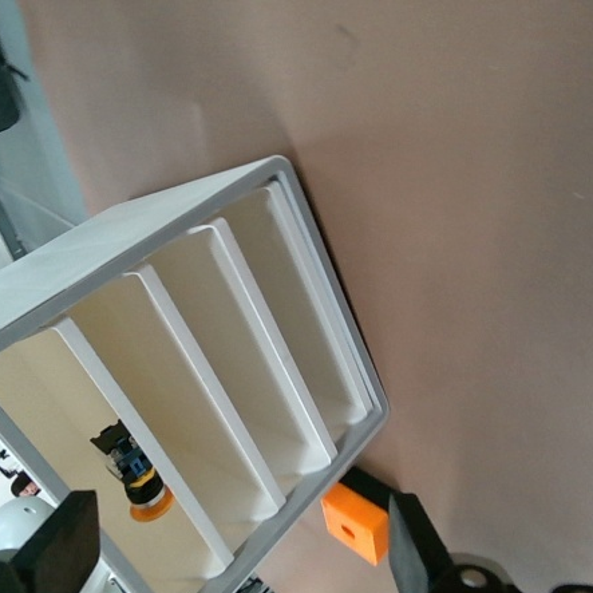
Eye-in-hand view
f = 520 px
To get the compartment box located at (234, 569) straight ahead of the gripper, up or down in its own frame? down
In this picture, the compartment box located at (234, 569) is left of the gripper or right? left
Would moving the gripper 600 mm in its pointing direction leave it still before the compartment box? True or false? false
